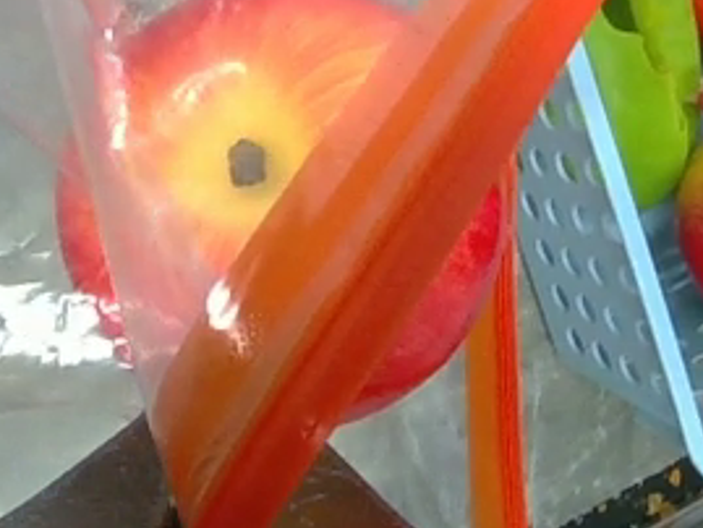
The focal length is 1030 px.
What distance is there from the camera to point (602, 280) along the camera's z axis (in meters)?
0.27

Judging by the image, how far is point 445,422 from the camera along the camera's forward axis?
1.080 feet

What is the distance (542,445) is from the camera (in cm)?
34.1

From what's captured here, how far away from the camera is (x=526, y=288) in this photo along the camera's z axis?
13.01 inches

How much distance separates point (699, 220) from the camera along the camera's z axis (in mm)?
280

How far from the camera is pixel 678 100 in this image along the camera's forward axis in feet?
0.92

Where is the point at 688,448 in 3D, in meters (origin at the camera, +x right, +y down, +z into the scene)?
(0.082, 0.045, 0.257)

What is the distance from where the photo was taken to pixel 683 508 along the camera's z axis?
1.243 feet

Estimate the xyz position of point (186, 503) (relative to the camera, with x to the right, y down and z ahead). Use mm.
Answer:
(-14, 20, 84)

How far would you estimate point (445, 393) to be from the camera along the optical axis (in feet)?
1.08

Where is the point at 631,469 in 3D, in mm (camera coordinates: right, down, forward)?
(94, 69, 354)

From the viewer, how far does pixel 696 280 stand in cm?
31.4
